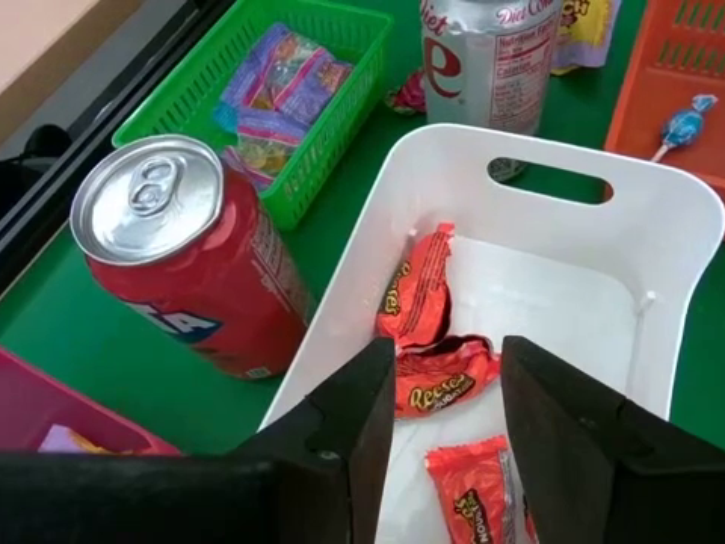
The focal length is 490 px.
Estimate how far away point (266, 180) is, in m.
0.305
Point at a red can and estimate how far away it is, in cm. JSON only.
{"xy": [175, 234], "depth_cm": 15.9}
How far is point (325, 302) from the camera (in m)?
0.187
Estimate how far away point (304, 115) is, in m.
0.307
